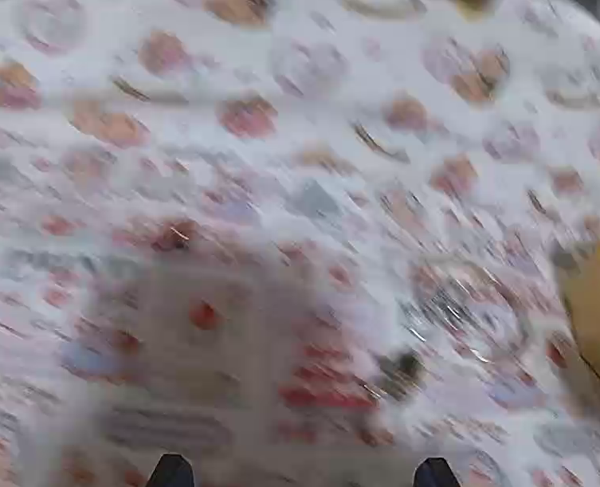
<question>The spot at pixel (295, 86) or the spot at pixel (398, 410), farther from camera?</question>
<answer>The spot at pixel (295, 86)</answer>
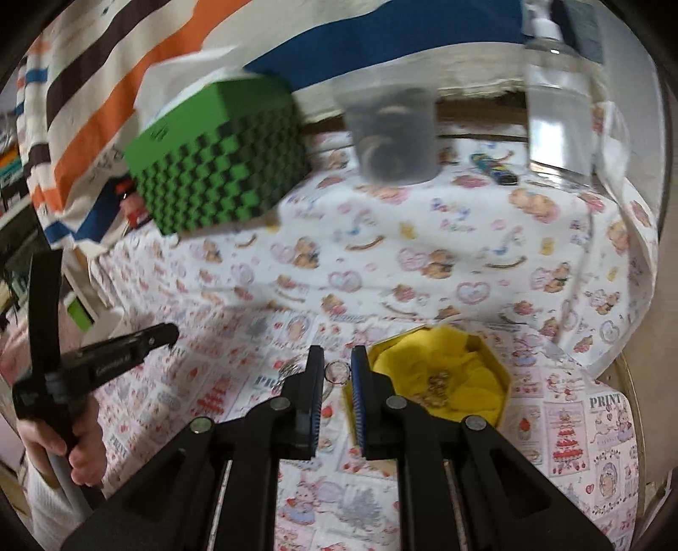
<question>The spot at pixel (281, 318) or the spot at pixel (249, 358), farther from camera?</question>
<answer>The spot at pixel (281, 318)</answer>
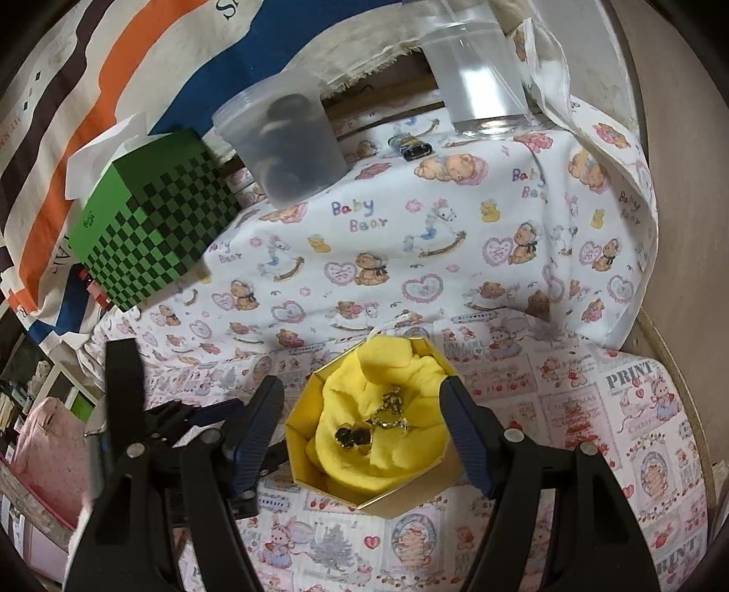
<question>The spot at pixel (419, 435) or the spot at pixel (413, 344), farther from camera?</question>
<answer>The spot at pixel (413, 344)</answer>
